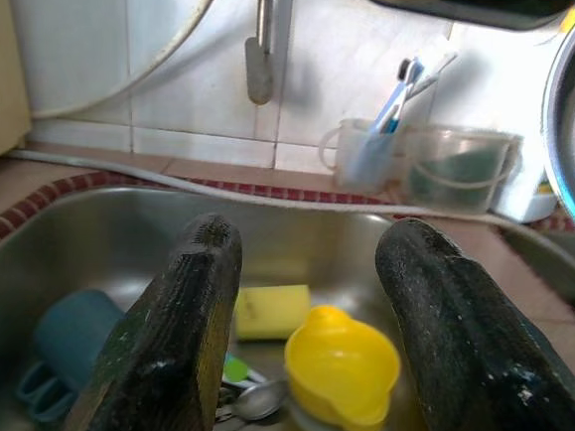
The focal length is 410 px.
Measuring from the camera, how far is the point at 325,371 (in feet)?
1.203

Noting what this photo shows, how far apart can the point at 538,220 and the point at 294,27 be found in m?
0.366

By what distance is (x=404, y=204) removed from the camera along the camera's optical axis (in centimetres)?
45.5

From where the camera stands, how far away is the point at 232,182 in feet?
1.549

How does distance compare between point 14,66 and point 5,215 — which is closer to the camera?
point 5,215

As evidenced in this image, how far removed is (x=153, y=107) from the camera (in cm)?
48.8

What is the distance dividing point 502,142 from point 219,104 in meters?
0.322

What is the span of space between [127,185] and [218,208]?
0.344 feet

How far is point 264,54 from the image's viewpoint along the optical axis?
0.403m

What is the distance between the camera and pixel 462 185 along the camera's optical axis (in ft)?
1.349

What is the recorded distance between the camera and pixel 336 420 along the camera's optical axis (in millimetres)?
331

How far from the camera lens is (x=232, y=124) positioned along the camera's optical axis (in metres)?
0.500

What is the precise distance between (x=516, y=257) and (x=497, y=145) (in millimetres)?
118

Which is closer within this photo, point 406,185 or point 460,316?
point 460,316

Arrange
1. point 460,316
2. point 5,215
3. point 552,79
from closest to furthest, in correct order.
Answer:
point 460,316 < point 552,79 < point 5,215

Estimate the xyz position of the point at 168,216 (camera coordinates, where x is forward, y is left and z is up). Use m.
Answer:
(0.458, 0.137, -0.001)

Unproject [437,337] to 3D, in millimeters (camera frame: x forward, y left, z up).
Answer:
(72, -27, -22)

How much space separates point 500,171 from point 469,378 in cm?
42.7

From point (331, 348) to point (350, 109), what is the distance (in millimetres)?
282

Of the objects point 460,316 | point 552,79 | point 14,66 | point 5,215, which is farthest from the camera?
point 14,66

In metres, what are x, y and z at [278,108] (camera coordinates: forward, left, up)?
(0.493, 0.011, 0.133)

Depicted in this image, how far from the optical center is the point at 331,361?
1.247ft
